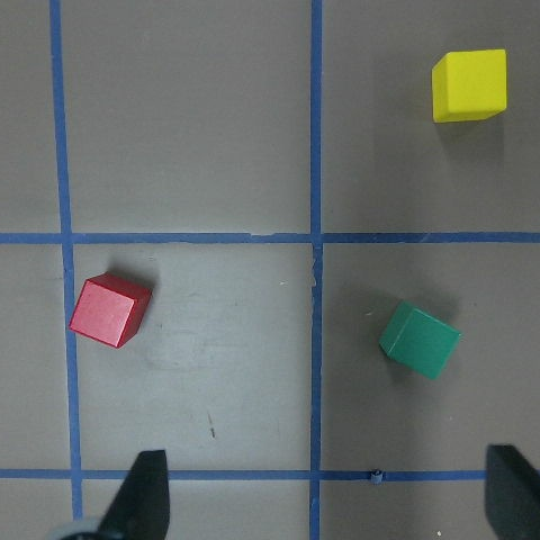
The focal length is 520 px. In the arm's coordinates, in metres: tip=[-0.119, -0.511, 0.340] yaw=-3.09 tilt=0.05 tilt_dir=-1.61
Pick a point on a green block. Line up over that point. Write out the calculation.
Green block: at (415, 340)
Where the gripper would land: (296, 307)
Offset right in the image ~ 0.103 m
Offset up in the image ~ -0.023 m
Image right, in the arm's axes = (cos(yaw), sin(yaw)) = (cos(-3.09), sin(-3.09)) = (-0.999, -0.052)
Image up, in the arm's axes = (-sin(yaw), cos(yaw)) = (0.052, -0.999)
Move = offset right * image right + offset up * image up = 0.103 * (-0.999, -0.052) + (-0.023) * (0.052, -0.999) = (-0.104, 0.018) m
Goal = tip + move = (-0.119, -0.511) + (-0.104, 0.018) = (-0.223, -0.493) m
Length of the move = sqrt((-0.104)**2 + 0.018**2) = 0.106 m
Already lined up (within 0.02 m)? 0.106 >= 0.02, so no
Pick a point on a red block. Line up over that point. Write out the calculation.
Red block: at (113, 304)
Where the gripper would land: (296, 307)
Offset right in the image ~ -0.162 m
Offset up in the image ~ 0.013 m
Image right, in the arm's axes = (cos(yaw), sin(yaw)) = (cos(-3.09), sin(-3.09)) = (-0.999, -0.052)
Image up, in the arm's axes = (-sin(yaw), cos(yaw)) = (0.052, -0.999)
Move = offset right * image right + offset up * image up = -0.162 * (-0.999, -0.052) + 0.013 * (0.052, -0.999) = (0.163, -0.005) m
Goal = tip + move = (-0.119, -0.511) + (0.163, -0.005) = (0.044, -0.516) m
Length of the move = sqrt(0.163**2 + (-0.005)**2) = 0.163 m
Already lined up (within 0.02 m)? 0.163 >= 0.02, so no
